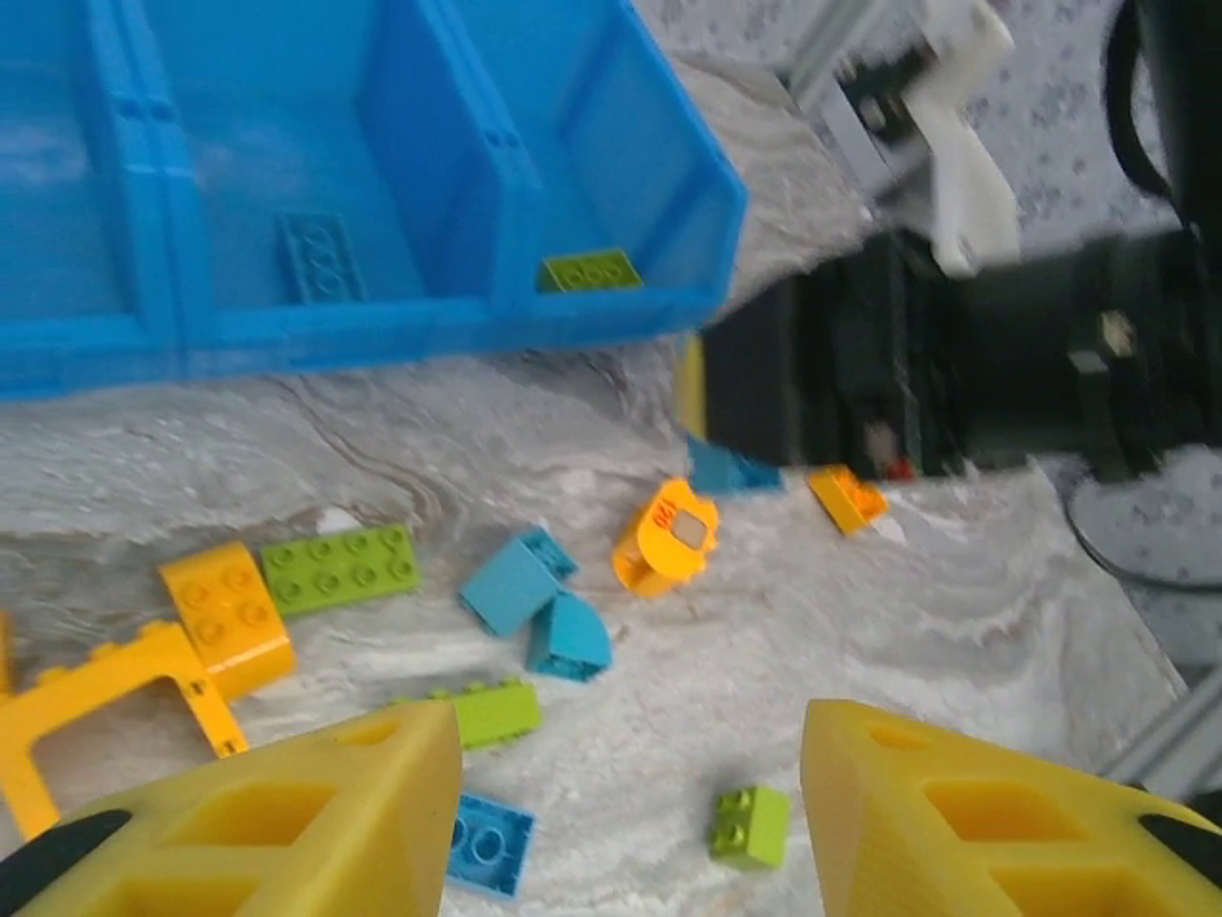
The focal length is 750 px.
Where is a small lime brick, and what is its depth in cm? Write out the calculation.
Pixel: (751, 824)
Opposite edges: (751, 788), (751, 870)
Size in the image = 870 - 788 = 82 px
Real size: about 3.6 cm
Depth = focal length * real size / size in the image = 750 * 3.6 / 82 = 32.9 cm
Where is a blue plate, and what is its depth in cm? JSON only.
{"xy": [319, 255], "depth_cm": 39.4}
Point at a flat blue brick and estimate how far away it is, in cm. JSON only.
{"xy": [487, 845], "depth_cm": 29.6}
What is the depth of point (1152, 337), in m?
0.165
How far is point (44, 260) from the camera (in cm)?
34.8
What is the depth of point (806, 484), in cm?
50.7
